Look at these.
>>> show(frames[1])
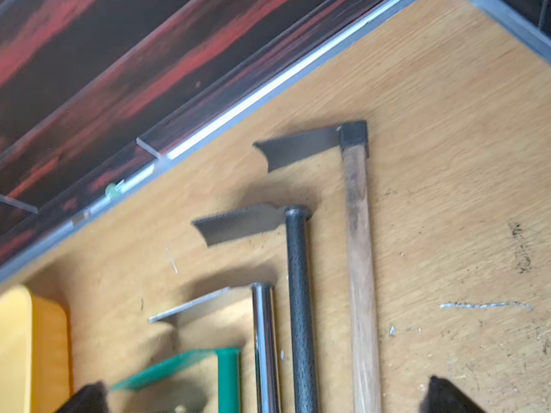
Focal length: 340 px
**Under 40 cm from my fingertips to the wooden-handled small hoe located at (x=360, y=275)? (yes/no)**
Yes

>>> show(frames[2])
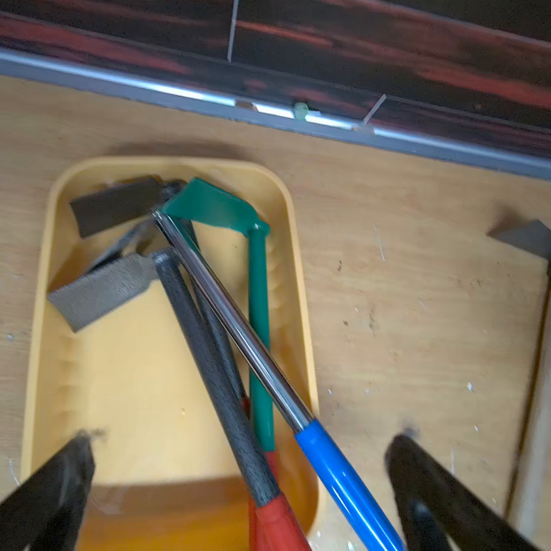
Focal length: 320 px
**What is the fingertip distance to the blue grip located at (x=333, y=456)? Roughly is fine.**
20 cm

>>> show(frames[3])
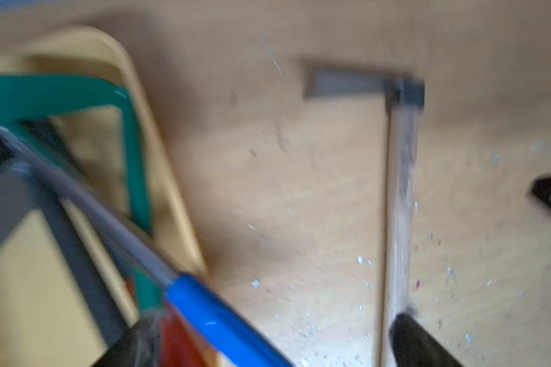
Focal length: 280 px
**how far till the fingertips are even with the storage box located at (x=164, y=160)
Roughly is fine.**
16 cm

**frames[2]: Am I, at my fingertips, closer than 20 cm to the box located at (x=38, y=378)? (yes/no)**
No

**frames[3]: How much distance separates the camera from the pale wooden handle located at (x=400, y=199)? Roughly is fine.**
31 cm

